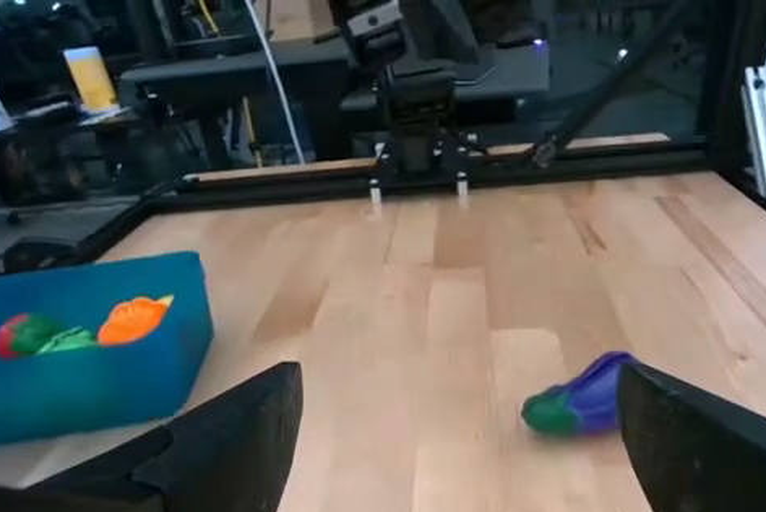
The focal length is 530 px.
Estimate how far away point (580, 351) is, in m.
0.355
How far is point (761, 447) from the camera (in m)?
0.069
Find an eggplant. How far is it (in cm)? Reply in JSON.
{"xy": [578, 399], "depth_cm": 28.0}
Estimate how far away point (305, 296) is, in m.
0.462
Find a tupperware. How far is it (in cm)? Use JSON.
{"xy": [43, 366], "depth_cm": 30.5}
